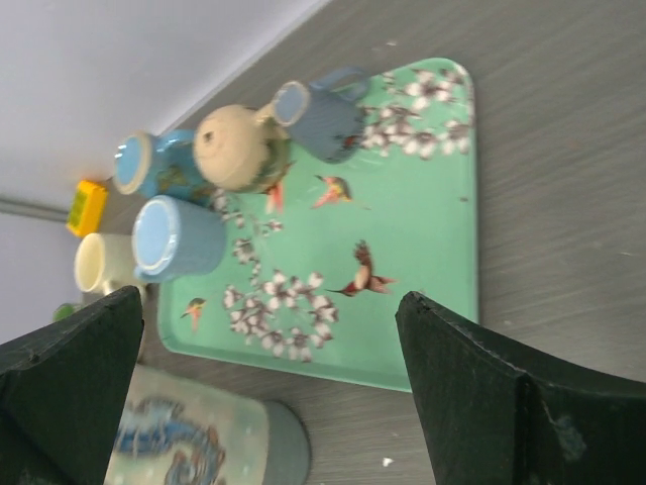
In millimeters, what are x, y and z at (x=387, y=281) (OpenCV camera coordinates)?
(61, 38, 433)

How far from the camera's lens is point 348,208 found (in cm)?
47.0

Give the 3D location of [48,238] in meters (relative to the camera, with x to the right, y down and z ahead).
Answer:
(-0.578, -0.008, 0.863)

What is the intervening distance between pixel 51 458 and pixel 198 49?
60.1 cm

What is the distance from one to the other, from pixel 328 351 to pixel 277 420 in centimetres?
9.1

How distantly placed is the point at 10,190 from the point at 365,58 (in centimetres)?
72.6

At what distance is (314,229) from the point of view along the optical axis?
49.2cm

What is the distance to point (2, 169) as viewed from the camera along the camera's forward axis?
72.5 centimetres

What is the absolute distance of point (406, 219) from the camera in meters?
0.430

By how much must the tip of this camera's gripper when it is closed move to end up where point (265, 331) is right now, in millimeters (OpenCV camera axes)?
(-50, 86, 366)

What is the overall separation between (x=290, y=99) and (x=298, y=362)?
27.6 centimetres

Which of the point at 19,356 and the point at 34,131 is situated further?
the point at 34,131

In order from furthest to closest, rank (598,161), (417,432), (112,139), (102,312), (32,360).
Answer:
(112,139)
(417,432)
(598,161)
(102,312)
(32,360)

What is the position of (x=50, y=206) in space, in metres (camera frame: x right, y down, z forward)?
(-0.581, -0.077, 0.874)

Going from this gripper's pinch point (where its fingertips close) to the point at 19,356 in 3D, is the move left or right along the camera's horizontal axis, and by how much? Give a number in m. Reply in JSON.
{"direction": "left", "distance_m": 0.042}

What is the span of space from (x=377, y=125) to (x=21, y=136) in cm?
57.9

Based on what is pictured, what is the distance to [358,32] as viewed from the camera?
1.641ft

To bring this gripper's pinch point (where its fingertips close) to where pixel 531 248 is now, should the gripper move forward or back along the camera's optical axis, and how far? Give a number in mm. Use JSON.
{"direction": "forward", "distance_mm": 220}

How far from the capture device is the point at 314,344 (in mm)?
472

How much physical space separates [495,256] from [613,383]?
0.319m

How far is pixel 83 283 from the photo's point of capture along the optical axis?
63.6cm

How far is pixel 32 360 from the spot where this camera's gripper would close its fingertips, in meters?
0.079

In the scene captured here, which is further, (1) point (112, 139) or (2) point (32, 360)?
(1) point (112, 139)

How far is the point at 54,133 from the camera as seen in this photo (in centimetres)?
67.1

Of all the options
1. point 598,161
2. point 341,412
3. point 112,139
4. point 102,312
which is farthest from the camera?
point 112,139

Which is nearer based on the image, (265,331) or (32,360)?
(32,360)

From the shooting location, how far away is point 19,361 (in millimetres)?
78
